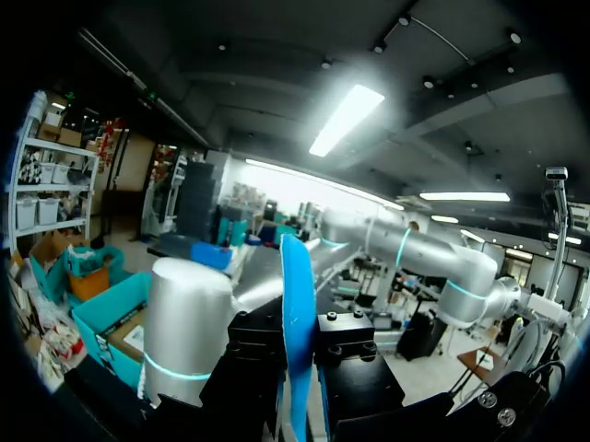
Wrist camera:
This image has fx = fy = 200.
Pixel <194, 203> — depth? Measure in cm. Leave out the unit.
162.9
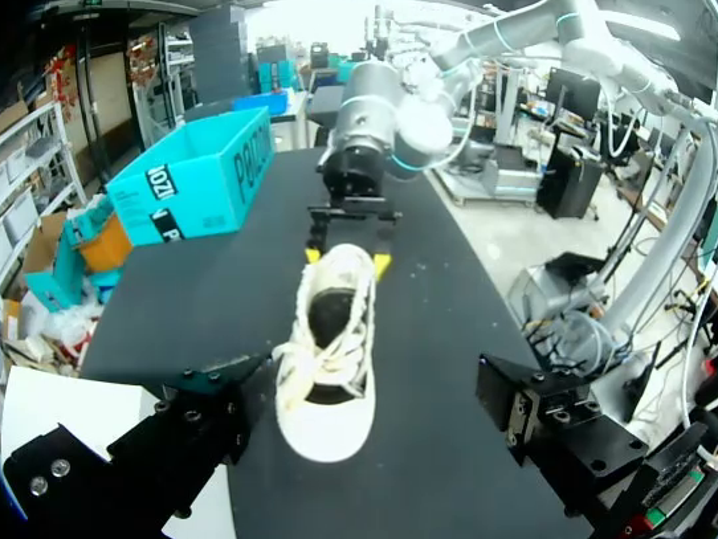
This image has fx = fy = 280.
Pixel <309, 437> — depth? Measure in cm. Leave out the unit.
21.1
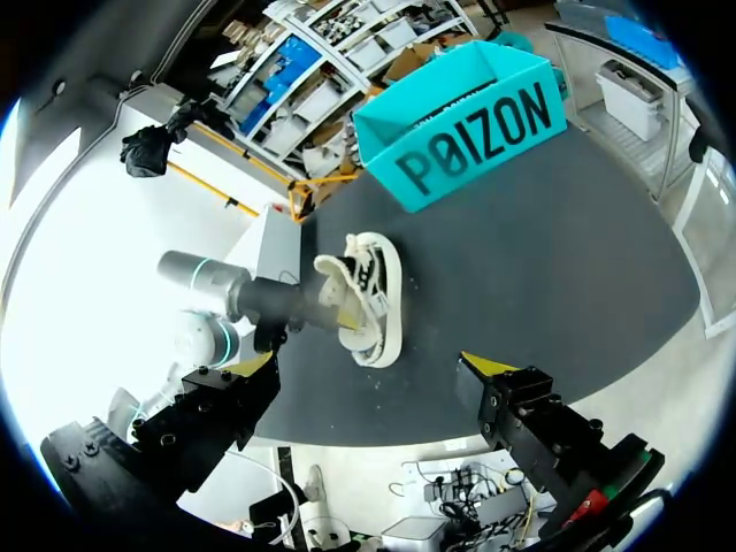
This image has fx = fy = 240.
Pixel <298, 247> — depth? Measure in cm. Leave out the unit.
74.5
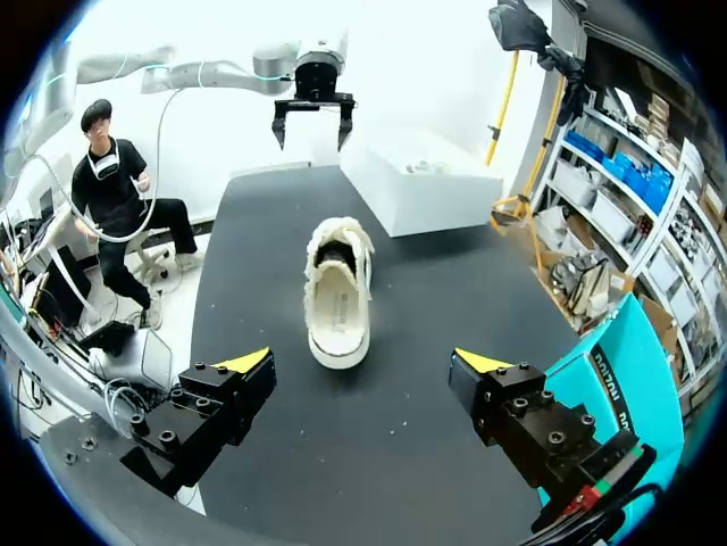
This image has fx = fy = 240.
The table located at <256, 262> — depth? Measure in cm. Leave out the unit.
40.0
